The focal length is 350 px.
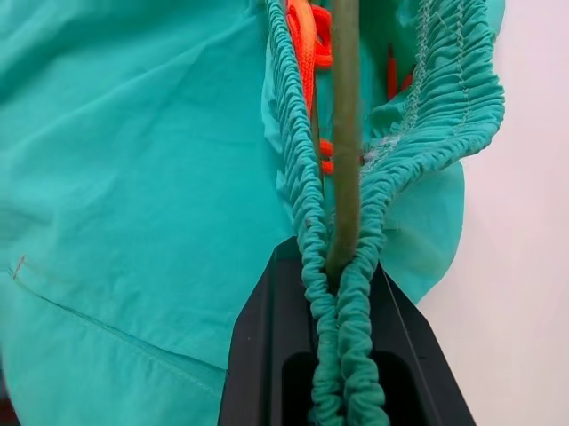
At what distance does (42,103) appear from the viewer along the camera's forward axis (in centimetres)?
16.7

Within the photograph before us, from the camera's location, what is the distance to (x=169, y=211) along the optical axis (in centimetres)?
14.3

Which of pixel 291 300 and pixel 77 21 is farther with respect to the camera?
pixel 77 21

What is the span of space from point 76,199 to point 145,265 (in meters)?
0.043

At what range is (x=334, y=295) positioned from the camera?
0.064 meters

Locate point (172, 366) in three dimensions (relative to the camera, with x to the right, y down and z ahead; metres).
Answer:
(-0.039, 0.056, 0.127)

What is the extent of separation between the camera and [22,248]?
0.510 ft

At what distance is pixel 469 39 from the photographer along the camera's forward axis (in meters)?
0.096

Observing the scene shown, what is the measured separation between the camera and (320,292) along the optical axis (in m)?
0.063

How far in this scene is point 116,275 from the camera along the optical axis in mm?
141

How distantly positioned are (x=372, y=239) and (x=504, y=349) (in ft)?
0.559

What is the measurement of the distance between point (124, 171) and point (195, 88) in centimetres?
4.9

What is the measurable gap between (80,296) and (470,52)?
16.1 cm

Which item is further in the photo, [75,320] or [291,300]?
[75,320]

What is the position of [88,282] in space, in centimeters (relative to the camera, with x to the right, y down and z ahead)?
(-7.8, 2.8, 14.2)

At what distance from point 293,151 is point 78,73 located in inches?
5.63

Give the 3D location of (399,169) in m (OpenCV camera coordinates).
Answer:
(0.025, -0.009, 0.074)

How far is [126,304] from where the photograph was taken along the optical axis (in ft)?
0.450

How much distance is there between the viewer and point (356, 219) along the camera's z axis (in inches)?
2.37
